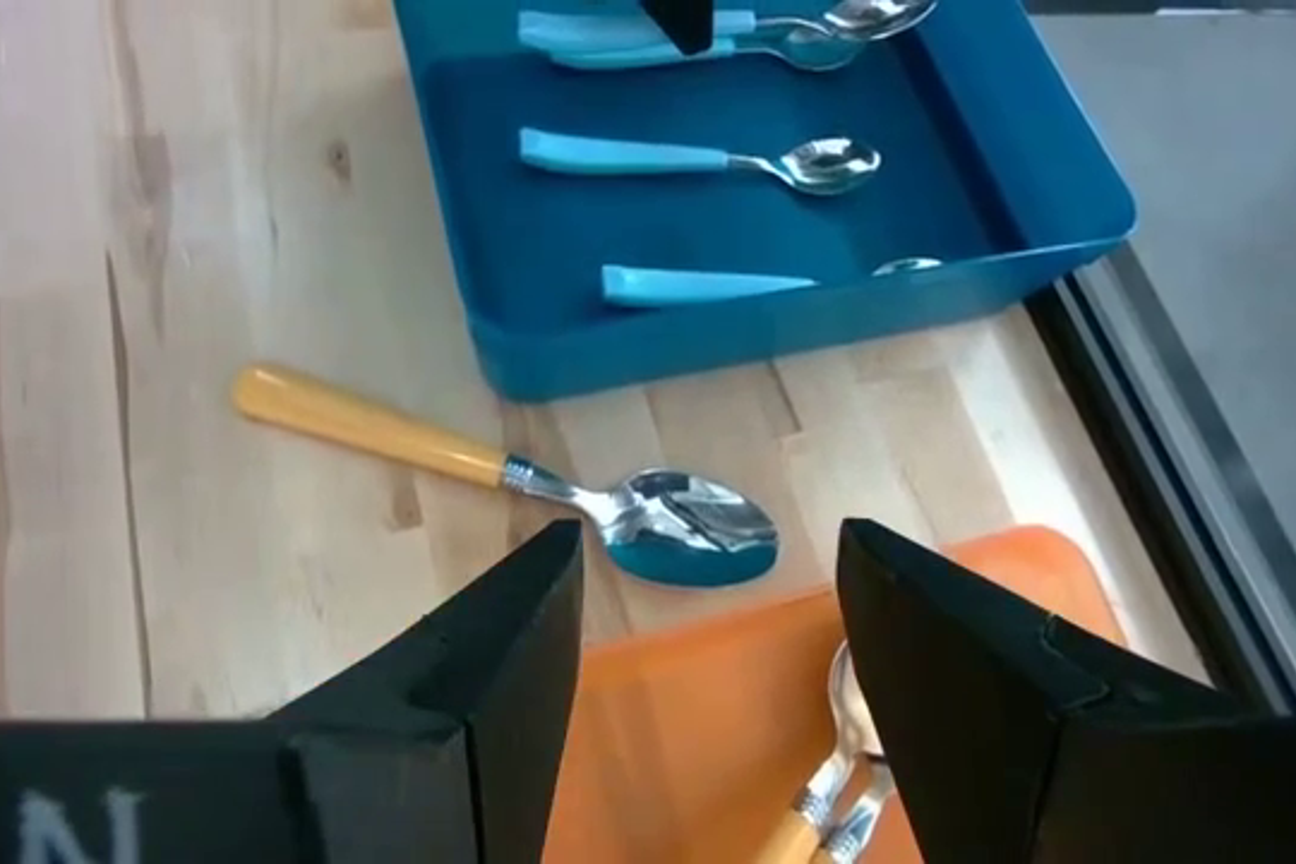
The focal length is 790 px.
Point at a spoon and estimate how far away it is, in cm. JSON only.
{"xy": [690, 536], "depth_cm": 26.0}
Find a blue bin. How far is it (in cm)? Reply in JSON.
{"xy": [999, 193], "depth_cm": 35.1}
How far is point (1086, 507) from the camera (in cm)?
31.7
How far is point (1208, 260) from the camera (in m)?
1.589
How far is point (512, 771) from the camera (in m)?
0.068
